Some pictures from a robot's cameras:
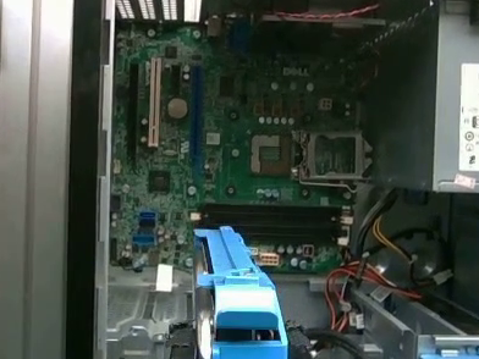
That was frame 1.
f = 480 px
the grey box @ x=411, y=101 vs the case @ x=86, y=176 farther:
the grey box
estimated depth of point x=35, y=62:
47 centimetres
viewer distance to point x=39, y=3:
47 centimetres
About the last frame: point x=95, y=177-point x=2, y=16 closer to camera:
point x=95, y=177
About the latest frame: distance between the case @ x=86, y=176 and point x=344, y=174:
26 centimetres
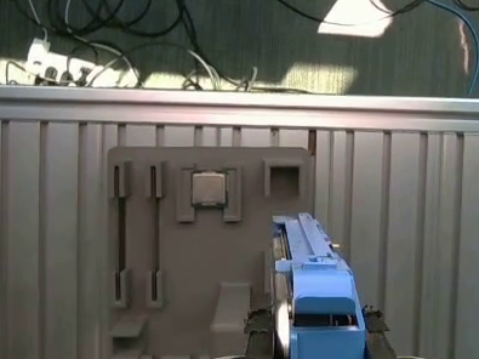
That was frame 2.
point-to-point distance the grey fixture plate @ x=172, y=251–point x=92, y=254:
9 centimetres
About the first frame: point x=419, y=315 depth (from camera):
45 centimetres
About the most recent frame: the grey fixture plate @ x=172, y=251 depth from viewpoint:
51 centimetres
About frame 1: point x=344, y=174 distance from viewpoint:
48 centimetres
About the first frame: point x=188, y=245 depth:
48 centimetres
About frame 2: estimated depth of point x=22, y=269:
53 centimetres
